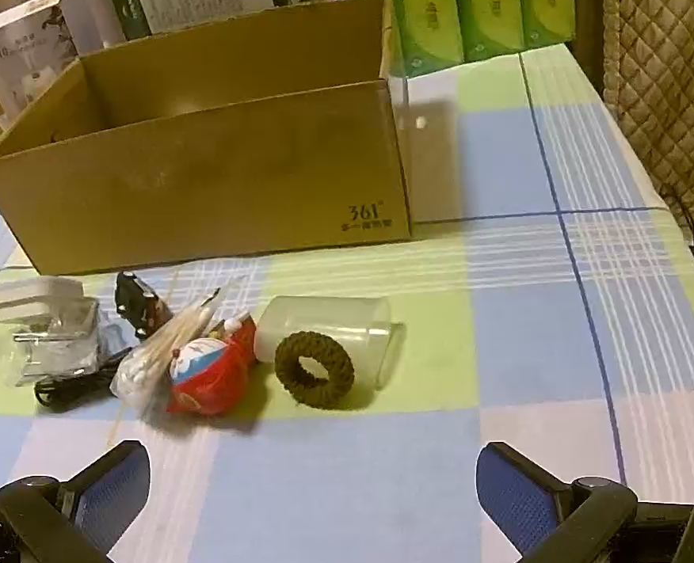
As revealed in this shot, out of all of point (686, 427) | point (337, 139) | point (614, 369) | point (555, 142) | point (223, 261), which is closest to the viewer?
point (686, 427)

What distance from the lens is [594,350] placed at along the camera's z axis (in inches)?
12.98

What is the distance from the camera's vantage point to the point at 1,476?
0.328 meters

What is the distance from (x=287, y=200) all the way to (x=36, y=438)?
0.788 ft

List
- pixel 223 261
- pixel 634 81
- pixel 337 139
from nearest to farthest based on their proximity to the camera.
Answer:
pixel 337 139 < pixel 223 261 < pixel 634 81

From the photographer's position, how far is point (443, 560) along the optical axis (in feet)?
0.833

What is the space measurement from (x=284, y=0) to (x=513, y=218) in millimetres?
355

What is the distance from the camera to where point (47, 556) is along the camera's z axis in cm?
6.5

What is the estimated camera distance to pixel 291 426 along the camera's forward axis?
32.9cm

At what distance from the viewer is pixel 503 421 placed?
306 millimetres

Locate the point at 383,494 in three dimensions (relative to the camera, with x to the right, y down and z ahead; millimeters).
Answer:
(19, 107, 286)

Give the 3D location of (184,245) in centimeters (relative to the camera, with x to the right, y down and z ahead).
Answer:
(-12.6, -2.8, 45.0)

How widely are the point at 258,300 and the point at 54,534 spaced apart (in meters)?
0.347

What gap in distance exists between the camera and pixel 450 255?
415mm

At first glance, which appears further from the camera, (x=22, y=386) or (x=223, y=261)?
(x=223, y=261)

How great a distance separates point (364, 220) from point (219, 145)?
116mm

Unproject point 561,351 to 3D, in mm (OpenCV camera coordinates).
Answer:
(127, 40, 334)

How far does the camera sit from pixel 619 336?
0.334m

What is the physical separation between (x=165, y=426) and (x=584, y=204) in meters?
0.343

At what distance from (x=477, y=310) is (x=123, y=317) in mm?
259

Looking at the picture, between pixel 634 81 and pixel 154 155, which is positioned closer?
pixel 154 155

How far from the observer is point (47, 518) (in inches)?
2.94

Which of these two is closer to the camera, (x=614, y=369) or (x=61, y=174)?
(x=614, y=369)
